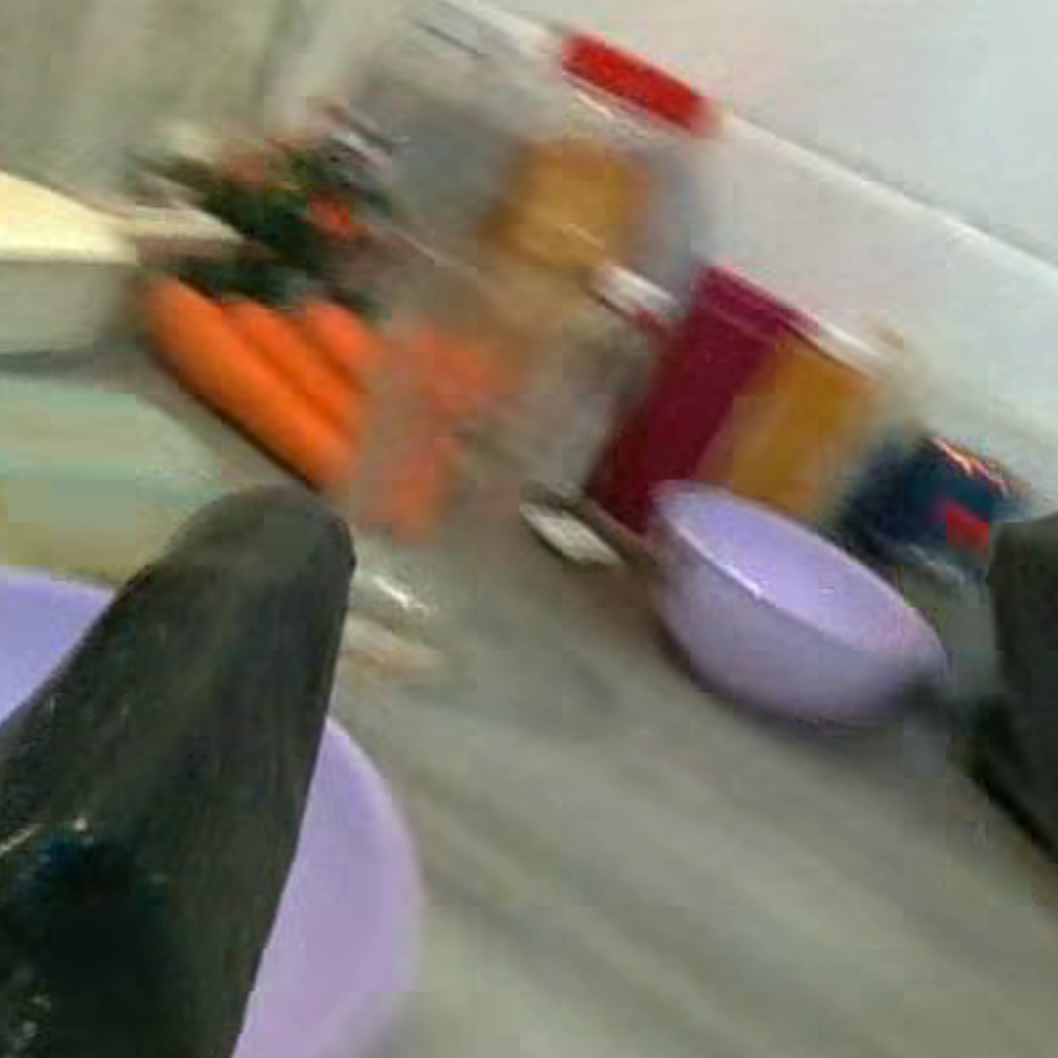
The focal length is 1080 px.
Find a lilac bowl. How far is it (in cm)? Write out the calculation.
Position in the image: (790, 627)
Opposite edges: (659, 559), (912, 685)
Apparent size = √((912 − 659)² + (685 − 559)²) = 283 px
Real size ≈ 12.0 cm
Distance = focal length × real size ÷ apparent size = 1080 × 12.0 ÷ 283 = 45.8 cm
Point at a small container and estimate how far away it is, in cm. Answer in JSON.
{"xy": [14, 470], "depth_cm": 30.4}
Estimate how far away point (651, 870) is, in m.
0.343
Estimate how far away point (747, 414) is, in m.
0.580
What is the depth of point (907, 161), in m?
0.646
